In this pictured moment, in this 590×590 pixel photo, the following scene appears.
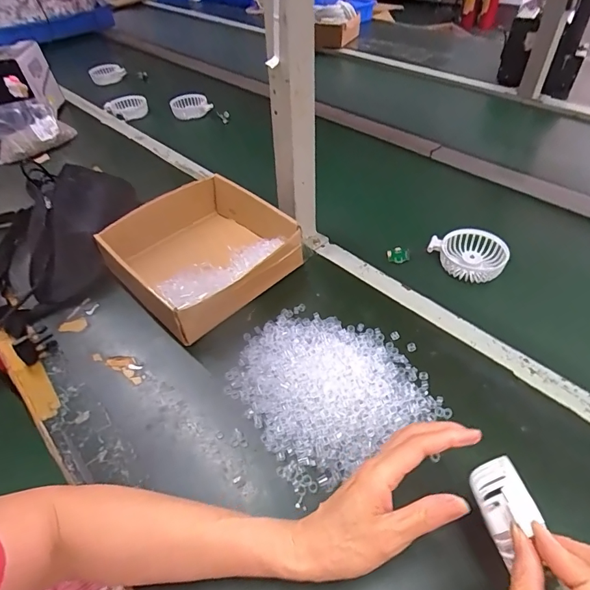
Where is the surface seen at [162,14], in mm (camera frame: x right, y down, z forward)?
(-546, -1153, 1725)

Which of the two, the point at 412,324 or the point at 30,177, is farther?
the point at 30,177

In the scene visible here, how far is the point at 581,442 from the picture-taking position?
39.6cm

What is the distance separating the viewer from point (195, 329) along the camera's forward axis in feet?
1.621

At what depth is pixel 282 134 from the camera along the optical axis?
544mm

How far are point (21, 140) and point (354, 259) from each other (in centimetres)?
74.6

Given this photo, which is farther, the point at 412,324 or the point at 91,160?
the point at 91,160

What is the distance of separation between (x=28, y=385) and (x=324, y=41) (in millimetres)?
1257

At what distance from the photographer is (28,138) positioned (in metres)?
0.867

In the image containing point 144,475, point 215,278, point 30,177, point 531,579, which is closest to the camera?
point 531,579

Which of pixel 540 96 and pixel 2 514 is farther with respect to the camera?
pixel 540 96

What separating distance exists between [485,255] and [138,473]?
0.517 m

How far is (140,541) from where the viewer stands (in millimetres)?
313

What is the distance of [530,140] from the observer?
3.525 feet

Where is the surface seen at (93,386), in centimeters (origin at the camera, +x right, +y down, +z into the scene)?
(-22.9, 10.4, 47.7)

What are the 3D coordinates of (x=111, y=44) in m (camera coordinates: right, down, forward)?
(-0.613, -0.837, 1.401)

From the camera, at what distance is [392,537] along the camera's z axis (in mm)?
282

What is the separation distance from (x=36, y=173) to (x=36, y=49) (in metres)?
0.519

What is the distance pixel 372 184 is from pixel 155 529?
0.661 metres

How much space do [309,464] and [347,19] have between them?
137.9 centimetres

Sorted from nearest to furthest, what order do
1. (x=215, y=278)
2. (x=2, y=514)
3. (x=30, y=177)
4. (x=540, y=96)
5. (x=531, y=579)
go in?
(x=531, y=579), (x=2, y=514), (x=215, y=278), (x=30, y=177), (x=540, y=96)

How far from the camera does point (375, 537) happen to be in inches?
11.15

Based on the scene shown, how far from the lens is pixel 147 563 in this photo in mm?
317
